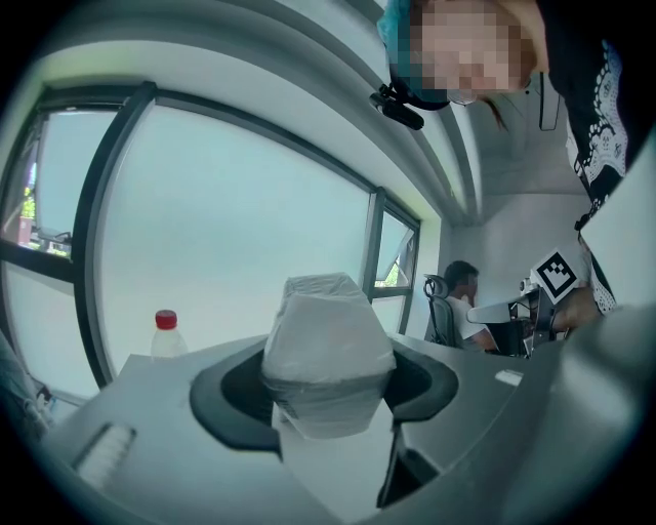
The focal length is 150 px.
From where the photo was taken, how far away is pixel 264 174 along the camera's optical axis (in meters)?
0.73

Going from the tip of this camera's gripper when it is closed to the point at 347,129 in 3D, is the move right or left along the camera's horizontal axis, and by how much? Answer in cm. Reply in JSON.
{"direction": "right", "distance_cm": 9.2}

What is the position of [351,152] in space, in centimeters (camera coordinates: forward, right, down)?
(82.8, 13.8, -66.0)

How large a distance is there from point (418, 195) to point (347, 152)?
746mm

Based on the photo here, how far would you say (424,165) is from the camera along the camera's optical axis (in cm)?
106.2

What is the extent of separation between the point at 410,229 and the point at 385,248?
42.6 centimetres

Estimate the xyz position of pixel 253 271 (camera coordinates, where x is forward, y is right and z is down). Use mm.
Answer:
(737, -378, 56)

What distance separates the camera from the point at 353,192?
1.14 meters

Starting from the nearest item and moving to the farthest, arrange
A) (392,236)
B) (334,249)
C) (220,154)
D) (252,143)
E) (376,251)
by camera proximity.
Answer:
(220,154) → (252,143) → (334,249) → (376,251) → (392,236)

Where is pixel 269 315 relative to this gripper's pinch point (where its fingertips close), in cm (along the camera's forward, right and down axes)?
(69.0, -33.6, 25.2)

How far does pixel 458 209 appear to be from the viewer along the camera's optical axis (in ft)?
5.24

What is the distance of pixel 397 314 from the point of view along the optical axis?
5.651ft

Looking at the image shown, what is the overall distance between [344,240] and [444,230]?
1.50m

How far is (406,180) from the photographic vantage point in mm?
1010

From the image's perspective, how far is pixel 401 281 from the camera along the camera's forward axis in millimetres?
1810

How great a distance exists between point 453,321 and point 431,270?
3.151 feet

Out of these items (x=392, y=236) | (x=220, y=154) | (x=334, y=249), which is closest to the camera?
(x=220, y=154)

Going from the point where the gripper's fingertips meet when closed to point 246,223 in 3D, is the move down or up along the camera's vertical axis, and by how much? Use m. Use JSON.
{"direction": "up", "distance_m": 0.236}

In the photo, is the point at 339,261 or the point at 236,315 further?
the point at 339,261

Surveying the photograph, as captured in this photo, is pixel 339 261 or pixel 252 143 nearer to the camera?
pixel 252 143

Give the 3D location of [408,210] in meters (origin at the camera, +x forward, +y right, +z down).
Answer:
(1.545, 0.877, -0.543)

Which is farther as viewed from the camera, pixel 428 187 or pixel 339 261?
pixel 428 187

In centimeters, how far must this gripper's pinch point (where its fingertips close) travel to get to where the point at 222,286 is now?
74.2

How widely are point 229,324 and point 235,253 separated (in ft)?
1.18

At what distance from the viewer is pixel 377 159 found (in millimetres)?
849

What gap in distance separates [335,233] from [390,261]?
1.04 m

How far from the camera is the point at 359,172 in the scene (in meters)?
1.04
